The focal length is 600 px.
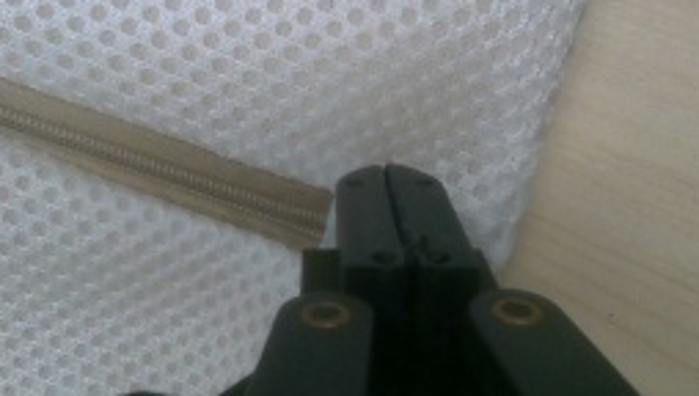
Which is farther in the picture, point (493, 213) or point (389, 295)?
point (493, 213)

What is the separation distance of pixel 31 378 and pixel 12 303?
0.018 m

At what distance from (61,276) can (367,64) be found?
0.081m

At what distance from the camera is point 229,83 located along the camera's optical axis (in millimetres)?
128

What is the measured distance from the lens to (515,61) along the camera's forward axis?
12.2cm

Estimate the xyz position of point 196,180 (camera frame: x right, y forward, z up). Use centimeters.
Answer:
(-3.1, 12.1, 0.4)

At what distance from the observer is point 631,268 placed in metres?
0.124

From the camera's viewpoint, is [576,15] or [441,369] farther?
[576,15]

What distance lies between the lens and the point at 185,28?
0.423 ft

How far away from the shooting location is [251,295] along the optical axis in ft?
0.415

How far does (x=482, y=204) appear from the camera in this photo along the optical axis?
123 mm

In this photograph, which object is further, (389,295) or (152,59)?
(152,59)

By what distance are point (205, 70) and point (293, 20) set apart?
0.023 metres

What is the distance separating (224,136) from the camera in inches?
4.68

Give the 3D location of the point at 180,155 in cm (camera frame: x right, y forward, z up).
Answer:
(-3.4, 12.0, 0.9)

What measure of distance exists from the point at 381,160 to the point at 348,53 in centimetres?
2.6

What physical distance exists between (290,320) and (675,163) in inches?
3.60

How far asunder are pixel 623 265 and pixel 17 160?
13.6cm

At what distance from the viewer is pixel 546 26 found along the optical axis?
4.73 inches

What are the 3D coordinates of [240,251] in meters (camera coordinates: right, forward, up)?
(-0.023, 0.124, -0.011)

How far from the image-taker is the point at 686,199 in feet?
0.401
